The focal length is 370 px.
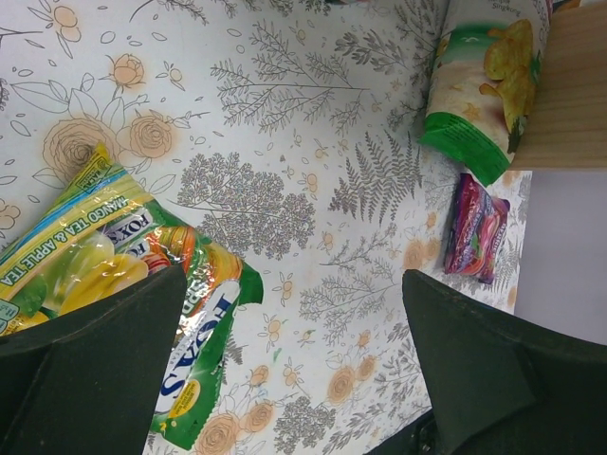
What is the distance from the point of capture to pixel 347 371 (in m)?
0.399

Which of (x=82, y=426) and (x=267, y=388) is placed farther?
(x=267, y=388)

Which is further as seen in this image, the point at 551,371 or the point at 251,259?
the point at 251,259

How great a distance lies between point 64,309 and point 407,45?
1.274 feet

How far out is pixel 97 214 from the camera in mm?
196

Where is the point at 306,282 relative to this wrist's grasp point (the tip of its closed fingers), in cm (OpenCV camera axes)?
(1.1, 2.9, 19.1)

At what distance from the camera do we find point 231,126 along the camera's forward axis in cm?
27.0

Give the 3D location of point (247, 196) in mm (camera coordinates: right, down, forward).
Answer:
(-38, -26, 287)

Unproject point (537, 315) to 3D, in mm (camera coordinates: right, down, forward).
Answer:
(473, 165, 722)

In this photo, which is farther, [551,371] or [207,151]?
[207,151]

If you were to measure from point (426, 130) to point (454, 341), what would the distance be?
31.8 centimetres

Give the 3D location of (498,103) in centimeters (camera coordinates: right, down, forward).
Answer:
(20.8, -13.1, 37.9)

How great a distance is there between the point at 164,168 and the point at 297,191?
4.56 inches

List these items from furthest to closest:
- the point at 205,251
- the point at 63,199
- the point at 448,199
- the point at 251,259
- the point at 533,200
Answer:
the point at 533,200
the point at 448,199
the point at 251,259
the point at 205,251
the point at 63,199

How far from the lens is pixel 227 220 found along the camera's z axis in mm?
279

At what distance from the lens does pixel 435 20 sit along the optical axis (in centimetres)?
41.5

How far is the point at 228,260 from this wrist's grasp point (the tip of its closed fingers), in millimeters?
114

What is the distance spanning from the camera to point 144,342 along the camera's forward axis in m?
0.110

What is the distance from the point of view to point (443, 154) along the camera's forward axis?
464 mm

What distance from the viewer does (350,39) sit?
1.098ft

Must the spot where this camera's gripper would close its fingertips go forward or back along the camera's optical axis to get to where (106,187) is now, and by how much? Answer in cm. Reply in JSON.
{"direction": "forward", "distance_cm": 4.9}

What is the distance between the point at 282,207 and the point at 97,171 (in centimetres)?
14.8

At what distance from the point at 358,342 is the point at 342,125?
229mm

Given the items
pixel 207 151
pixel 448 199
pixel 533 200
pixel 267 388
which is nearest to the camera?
pixel 207 151

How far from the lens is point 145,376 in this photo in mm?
112

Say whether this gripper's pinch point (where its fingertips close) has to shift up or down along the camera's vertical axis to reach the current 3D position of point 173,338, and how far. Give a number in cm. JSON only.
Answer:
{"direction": "down", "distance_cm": 2.2}

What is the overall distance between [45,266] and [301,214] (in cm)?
19.4
